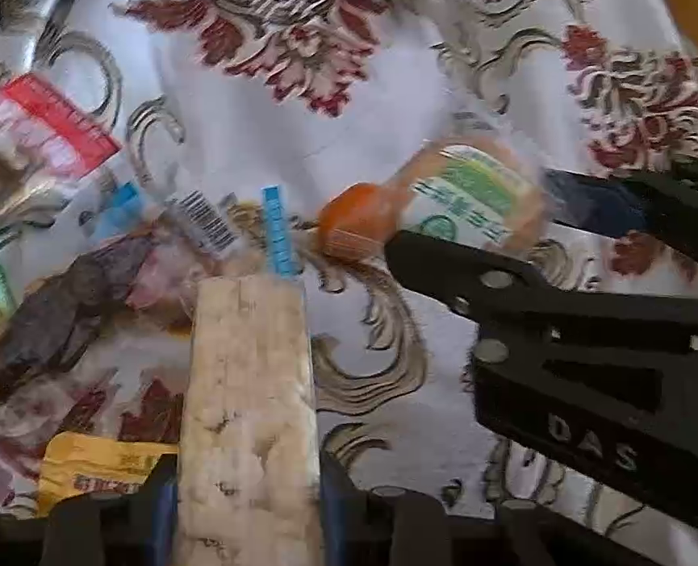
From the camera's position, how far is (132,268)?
20.7 cm

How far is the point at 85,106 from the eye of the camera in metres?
0.231

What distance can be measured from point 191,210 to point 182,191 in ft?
0.084

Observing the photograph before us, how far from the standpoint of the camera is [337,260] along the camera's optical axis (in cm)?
26.5

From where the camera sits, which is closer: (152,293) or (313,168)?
(152,293)

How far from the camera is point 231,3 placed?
293 mm

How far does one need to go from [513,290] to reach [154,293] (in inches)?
5.26

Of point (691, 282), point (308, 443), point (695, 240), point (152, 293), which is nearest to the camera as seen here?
point (308, 443)

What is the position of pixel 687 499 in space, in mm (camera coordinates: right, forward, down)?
(63, 91, 37)

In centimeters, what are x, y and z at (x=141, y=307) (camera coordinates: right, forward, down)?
(-7.5, 20.9, 0.9)

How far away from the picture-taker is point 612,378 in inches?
4.31

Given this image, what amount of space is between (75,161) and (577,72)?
0.285 meters

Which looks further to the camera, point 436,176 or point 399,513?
point 436,176

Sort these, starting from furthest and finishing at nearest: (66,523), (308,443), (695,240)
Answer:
(695,240)
(308,443)
(66,523)

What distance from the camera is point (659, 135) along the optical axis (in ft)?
1.028

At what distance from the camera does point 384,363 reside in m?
0.231

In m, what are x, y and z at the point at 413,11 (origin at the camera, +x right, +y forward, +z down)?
(0.046, 0.350, -0.171)

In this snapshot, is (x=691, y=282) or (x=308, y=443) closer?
(x=308, y=443)

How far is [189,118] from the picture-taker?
264 millimetres

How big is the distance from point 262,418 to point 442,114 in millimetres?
238

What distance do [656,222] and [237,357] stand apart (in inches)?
5.28

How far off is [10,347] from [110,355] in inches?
1.49

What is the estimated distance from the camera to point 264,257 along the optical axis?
245 mm
